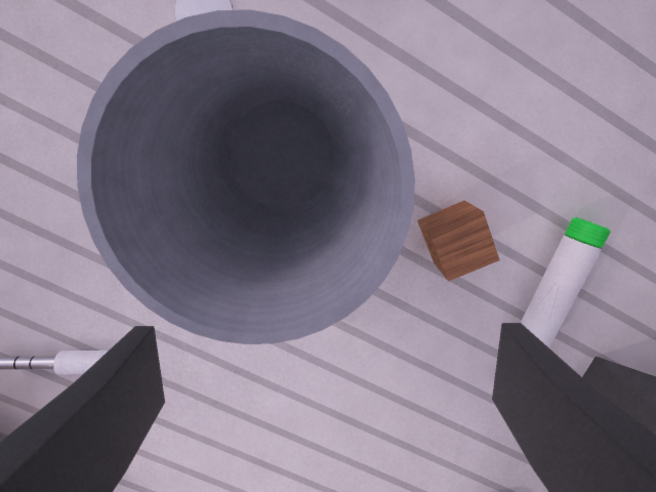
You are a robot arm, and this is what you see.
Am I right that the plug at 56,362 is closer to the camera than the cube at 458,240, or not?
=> No
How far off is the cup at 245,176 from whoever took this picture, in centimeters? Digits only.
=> 18.7
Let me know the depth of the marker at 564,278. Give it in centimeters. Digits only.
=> 19.4
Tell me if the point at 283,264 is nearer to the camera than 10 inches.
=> Yes
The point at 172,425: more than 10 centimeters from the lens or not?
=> Yes
